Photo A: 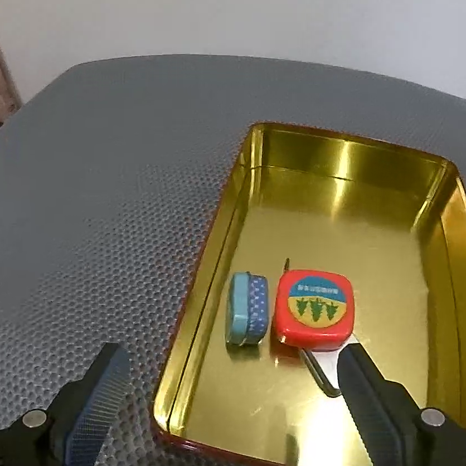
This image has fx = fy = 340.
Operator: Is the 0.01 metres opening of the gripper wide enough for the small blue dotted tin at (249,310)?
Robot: Nope
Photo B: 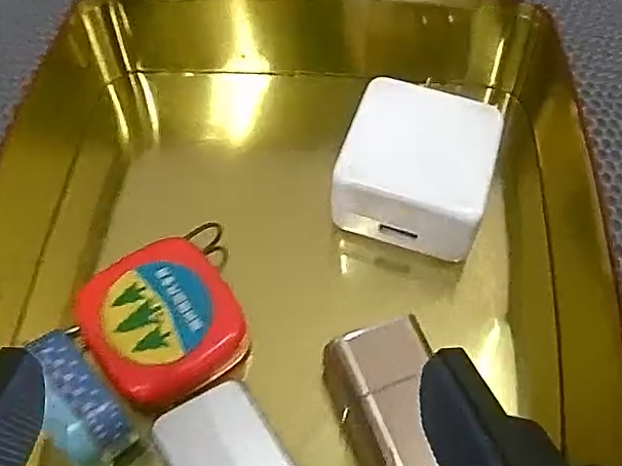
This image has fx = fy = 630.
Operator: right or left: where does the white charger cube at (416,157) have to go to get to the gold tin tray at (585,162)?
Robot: right
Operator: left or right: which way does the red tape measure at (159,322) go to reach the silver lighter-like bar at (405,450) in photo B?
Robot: right
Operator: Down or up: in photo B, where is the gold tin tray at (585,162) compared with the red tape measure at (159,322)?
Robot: up
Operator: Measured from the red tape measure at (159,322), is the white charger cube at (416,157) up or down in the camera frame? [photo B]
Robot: up
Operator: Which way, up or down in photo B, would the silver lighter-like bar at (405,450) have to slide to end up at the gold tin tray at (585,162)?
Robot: up
